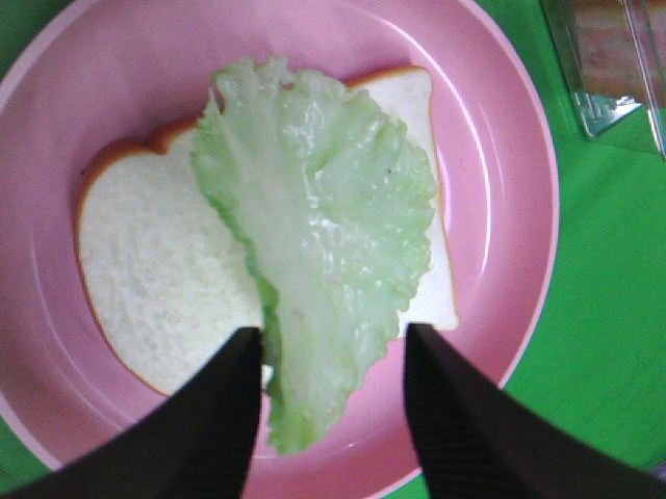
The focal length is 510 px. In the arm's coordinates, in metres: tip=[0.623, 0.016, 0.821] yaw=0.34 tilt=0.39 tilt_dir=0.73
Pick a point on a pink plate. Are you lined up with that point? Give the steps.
Pink plate: at (119, 68)
Spot straight below the gripper: (327, 358)
Gap right in the image ≈ -0.041 m
Gap up in the image ≈ 0.069 m
Image right, in the arm's axes = (cos(yaw), sin(yaw)) = (cos(0.34), sin(0.34)) = (0.943, 0.333)
Image up, in the arm's axes = (-sin(yaw), cos(yaw)) = (-0.333, 0.943)
Move = gap right × image right + gap up × image up = -0.041 × (0.943, 0.333) + 0.069 × (-0.333, 0.943) = (-0.062, 0.051) m
Target = tip + move = (0.623, 0.016) + (-0.062, 0.051) = (0.561, 0.067) m
Length of the move = √((-0.062)² + 0.051²) = 0.080 m
Lined up (within 0.02 m)? 0.080 ≥ 0.02, so no
